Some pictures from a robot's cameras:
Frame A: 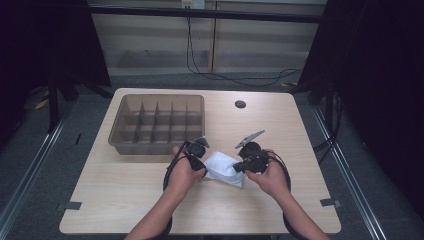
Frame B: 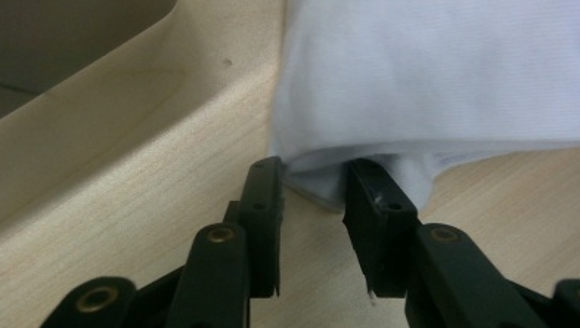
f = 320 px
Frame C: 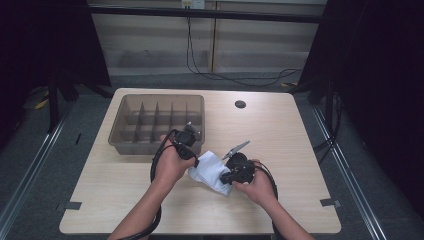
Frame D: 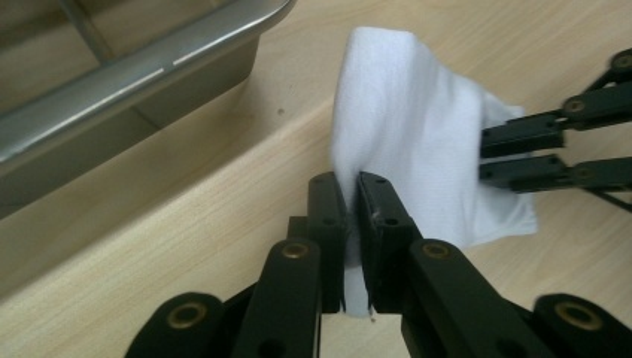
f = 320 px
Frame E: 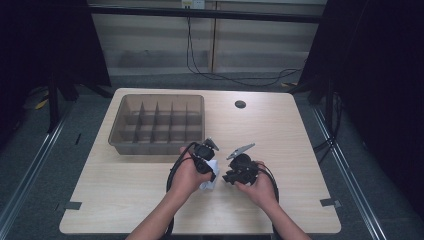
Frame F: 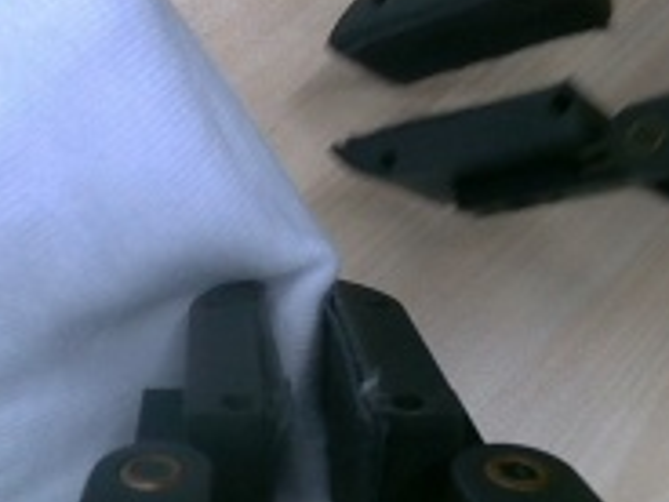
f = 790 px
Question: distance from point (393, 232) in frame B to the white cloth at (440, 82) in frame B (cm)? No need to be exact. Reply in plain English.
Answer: Straight line: 3 centimeters.

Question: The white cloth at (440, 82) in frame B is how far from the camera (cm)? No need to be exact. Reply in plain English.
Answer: It's roughly 7 centimeters from the lens.

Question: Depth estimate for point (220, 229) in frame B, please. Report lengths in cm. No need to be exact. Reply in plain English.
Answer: Looks like 7 centimeters.

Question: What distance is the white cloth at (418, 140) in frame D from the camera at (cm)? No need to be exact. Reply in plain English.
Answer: I'd say 12 centimeters.

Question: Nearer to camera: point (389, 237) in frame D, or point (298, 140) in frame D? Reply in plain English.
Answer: The closer one is point (389, 237) in frame D.

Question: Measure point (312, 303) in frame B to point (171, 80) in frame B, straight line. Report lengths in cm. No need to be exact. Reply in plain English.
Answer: Somewhere around 9 centimeters.

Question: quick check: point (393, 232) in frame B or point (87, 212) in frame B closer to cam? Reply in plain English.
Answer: It's point (393, 232) in frame B.

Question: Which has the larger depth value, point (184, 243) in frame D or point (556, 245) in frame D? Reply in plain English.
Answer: Point (556, 245) in frame D is further away.

